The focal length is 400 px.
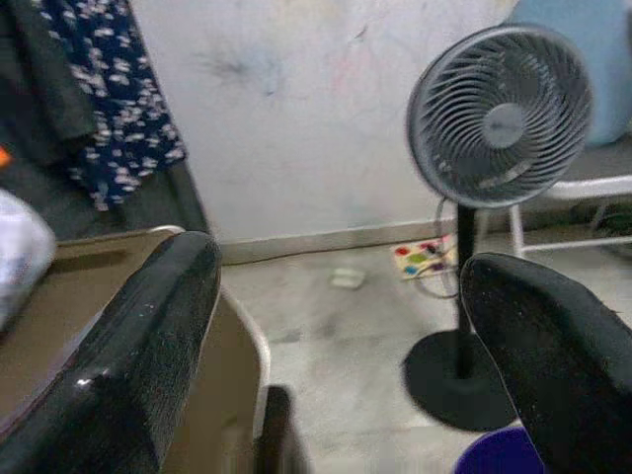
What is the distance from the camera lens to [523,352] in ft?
0.257

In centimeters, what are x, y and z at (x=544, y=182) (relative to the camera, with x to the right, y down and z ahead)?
(34.7, -8.6, 60.6)

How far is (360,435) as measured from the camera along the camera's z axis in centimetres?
90.1

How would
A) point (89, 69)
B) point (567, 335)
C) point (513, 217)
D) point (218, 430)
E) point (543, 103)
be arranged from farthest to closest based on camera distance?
point (513, 217) > point (89, 69) > point (543, 103) > point (218, 430) > point (567, 335)

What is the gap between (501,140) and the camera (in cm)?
58.1

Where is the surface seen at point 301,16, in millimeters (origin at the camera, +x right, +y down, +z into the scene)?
(-43, -642, 1150)

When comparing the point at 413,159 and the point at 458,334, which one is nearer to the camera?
the point at 413,159

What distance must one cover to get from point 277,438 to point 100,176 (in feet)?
2.262

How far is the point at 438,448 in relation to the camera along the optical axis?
853mm

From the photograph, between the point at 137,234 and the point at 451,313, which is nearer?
the point at 137,234

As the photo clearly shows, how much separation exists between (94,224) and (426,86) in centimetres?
77.0

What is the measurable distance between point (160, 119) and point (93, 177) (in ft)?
0.943

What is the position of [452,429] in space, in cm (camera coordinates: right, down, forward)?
(29.9, 41.8, 87.8)

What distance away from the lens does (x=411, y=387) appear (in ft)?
3.150

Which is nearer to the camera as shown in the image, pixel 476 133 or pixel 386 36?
pixel 476 133

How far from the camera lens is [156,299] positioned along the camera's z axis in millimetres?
68

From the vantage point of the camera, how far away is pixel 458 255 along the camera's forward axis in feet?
2.624

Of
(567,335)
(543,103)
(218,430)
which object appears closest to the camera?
(567,335)

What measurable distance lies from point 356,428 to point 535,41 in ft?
2.699

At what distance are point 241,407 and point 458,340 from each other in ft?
2.128

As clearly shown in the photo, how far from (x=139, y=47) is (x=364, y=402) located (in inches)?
41.54

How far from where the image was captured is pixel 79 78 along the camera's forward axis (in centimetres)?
84.8

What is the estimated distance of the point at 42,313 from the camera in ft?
1.109
